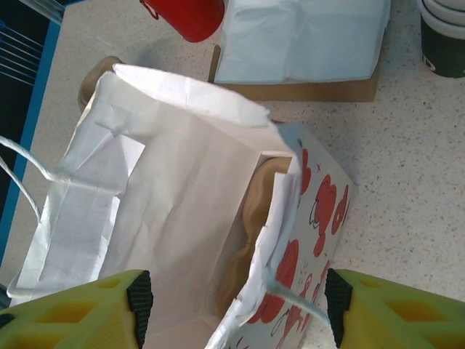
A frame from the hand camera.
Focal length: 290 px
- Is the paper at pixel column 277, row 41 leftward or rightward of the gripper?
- Right!
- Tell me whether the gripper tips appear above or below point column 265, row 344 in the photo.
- The gripper tips appear above point column 265, row 344 in the photo.
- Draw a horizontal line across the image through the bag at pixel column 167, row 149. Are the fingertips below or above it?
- The fingertips appear below the bag at pixel column 167, row 149 in the image.
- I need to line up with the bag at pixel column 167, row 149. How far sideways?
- From here, 5.5 centimeters to the left.
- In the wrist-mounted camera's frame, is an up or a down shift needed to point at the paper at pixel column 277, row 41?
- Go up.
